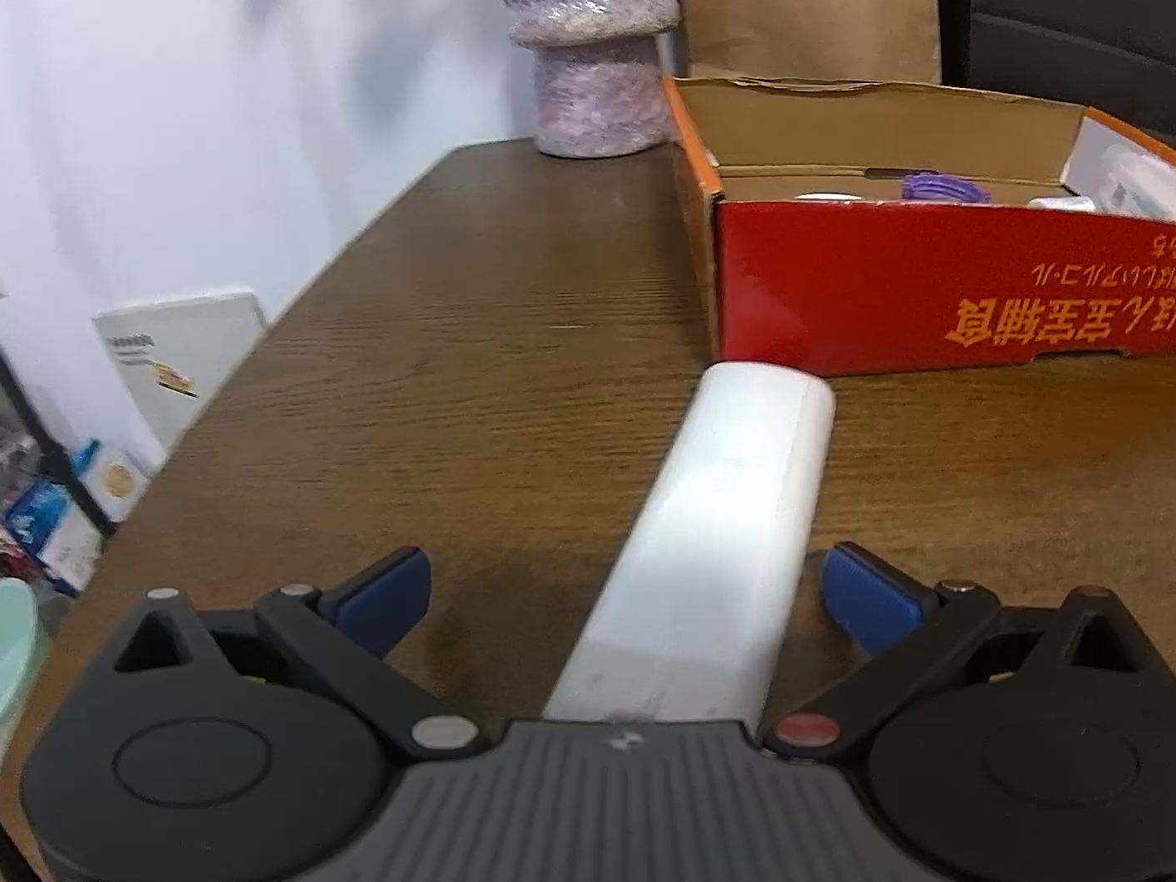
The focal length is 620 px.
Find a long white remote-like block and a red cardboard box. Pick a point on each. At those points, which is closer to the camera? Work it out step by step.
Long white remote-like block: pixel (714, 533), depth ≈ 15.0 cm
Red cardboard box: pixel (964, 294), depth ≈ 19.4 cm
Depths: 15.0 < 19.4
Answer: long white remote-like block
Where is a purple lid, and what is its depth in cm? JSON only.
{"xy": [935, 184], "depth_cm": 31.6}
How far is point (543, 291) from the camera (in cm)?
29.1
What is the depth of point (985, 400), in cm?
20.4
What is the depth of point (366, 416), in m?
0.229
